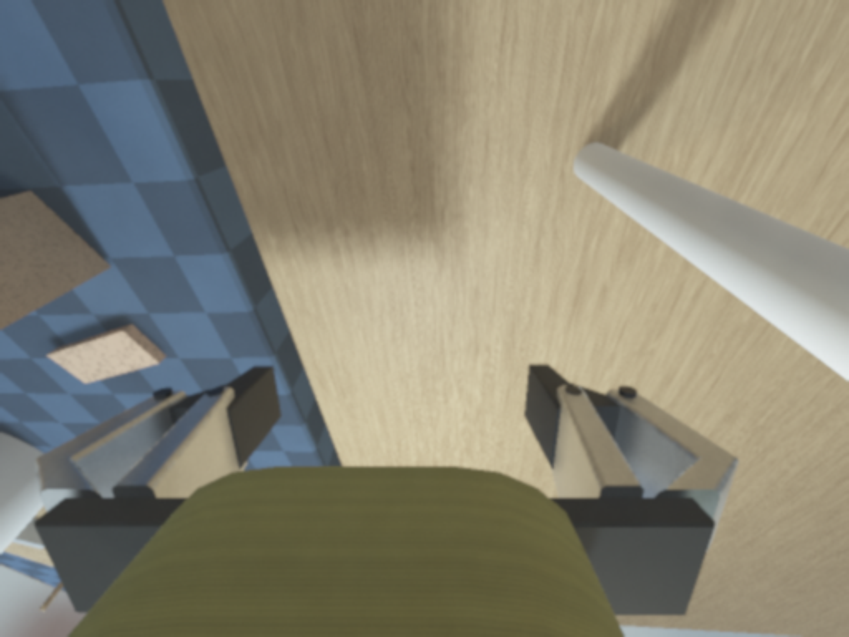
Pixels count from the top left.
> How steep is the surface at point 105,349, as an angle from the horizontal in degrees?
0
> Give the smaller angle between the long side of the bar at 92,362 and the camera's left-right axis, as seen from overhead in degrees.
19
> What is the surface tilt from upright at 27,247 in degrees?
0
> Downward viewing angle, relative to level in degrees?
53
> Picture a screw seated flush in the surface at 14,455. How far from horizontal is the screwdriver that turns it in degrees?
5
